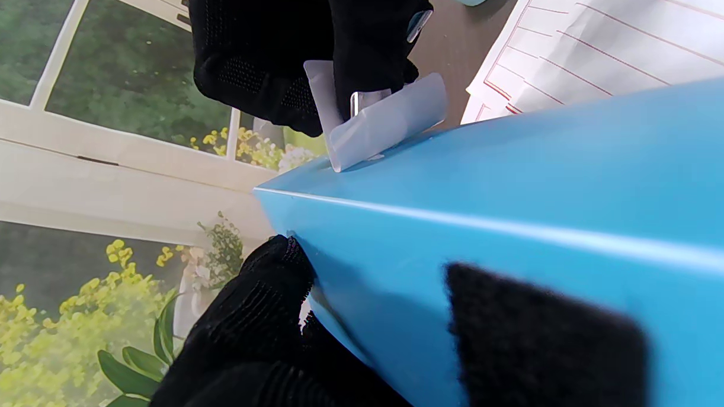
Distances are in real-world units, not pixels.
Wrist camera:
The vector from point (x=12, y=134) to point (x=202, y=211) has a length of 20cm.
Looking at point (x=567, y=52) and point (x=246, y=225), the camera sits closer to point (x=567, y=52).
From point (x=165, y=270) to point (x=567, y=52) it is 43cm.
